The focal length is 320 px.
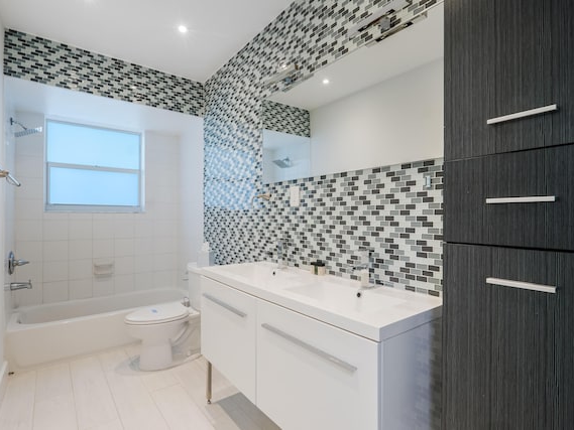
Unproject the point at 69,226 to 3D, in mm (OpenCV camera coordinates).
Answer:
(-2321, 117, 3360)

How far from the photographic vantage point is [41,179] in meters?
3.23

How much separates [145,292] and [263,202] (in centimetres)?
225

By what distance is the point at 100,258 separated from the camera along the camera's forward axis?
353 cm

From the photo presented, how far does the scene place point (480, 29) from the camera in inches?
33.9

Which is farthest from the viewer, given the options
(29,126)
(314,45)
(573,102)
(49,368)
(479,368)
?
(29,126)

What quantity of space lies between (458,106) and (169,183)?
3.69m

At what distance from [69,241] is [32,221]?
0.37m

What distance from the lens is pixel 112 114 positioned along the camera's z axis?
3.21 metres

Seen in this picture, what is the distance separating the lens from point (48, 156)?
3.34m

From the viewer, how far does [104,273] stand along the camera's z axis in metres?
3.55

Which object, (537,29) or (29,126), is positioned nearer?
(537,29)

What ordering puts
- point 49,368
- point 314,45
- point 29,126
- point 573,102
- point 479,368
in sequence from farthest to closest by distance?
1. point 29,126
2. point 49,368
3. point 314,45
4. point 479,368
5. point 573,102

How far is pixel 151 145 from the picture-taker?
3.90 m

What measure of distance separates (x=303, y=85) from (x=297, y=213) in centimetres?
82

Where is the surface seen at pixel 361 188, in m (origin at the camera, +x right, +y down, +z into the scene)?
(0.39, -0.14, 1.68)

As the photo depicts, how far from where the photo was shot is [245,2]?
2098 mm

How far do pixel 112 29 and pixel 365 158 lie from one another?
218cm

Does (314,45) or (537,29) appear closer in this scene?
(537,29)

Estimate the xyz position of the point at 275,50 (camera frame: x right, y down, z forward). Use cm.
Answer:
(-8, -117, 226)

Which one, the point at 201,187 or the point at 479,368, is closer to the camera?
the point at 479,368

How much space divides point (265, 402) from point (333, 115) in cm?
153

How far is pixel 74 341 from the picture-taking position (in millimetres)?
2677
